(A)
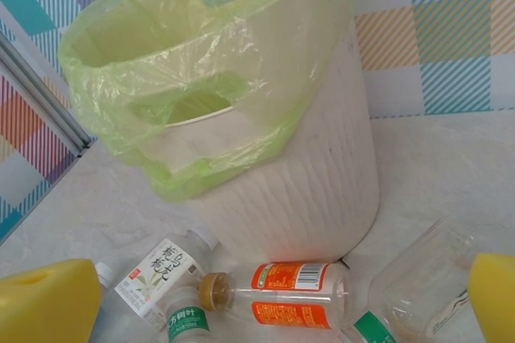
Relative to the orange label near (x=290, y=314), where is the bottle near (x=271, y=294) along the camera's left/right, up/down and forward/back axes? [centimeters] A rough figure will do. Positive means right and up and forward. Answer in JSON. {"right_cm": -2, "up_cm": 1, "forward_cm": 1}
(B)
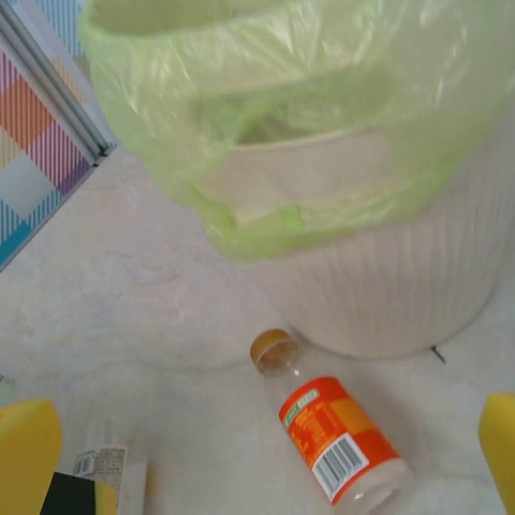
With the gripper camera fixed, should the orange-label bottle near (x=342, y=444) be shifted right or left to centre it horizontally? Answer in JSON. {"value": "left"}
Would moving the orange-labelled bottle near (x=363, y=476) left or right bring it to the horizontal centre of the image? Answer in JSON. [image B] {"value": "left"}
